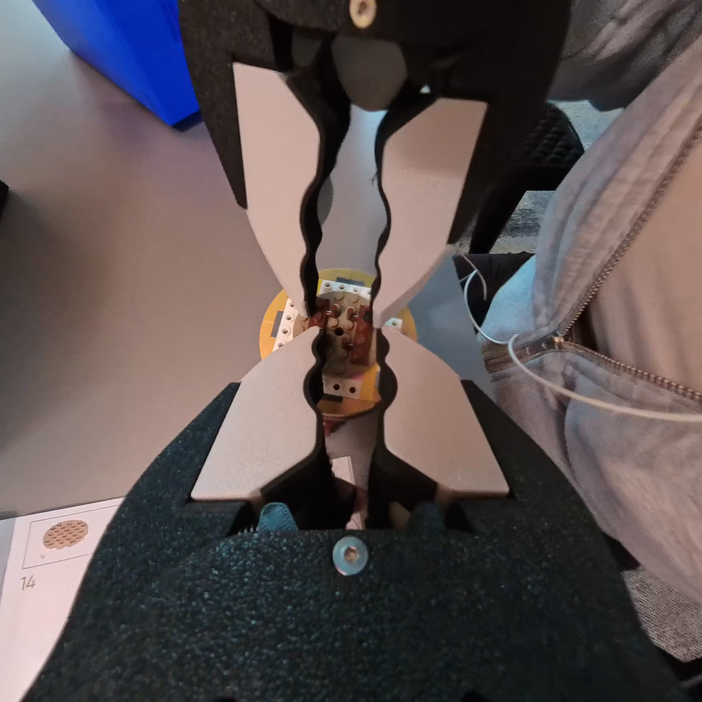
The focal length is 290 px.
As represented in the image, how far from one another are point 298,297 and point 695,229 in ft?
0.60

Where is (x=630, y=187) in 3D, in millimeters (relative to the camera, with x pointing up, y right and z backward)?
(85, 144, -152)

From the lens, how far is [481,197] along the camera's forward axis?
0.307 ft

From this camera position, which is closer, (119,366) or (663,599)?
(119,366)

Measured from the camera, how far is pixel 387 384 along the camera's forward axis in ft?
0.33

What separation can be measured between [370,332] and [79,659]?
0.427ft

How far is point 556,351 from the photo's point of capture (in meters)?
0.20

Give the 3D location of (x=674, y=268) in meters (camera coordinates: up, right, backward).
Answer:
(0.040, 0.155, -0.141)

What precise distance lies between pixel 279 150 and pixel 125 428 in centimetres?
19.5

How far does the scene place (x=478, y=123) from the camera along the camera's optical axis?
0.08 m

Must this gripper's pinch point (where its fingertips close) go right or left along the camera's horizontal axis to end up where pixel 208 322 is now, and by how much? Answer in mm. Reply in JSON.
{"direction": "left", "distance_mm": 107}

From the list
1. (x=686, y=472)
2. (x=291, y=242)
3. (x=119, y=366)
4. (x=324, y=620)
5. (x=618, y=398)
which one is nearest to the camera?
(x=324, y=620)

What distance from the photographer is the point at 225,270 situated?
0.24 m

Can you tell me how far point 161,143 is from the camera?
11.01 inches

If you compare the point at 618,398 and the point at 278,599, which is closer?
the point at 278,599

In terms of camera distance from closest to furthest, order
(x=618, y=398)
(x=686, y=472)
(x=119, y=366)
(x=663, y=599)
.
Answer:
1. (x=686, y=472)
2. (x=618, y=398)
3. (x=119, y=366)
4. (x=663, y=599)

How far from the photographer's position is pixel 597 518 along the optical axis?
205mm

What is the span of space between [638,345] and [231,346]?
0.25 m

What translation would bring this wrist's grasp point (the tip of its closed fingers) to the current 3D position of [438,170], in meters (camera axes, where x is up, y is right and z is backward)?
(0.047, 0.027, 0.053)

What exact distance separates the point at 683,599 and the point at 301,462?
1.30 m

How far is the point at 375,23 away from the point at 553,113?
429mm

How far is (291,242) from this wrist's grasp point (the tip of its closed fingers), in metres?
0.05

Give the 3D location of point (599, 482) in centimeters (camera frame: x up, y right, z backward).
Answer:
(-8.1, 15.3, -18.1)

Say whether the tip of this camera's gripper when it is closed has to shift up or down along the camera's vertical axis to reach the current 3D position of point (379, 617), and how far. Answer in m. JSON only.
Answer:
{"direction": "down", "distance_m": 0.048}

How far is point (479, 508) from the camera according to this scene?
0.06 meters

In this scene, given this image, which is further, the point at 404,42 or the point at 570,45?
the point at 570,45

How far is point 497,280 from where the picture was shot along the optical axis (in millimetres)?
361
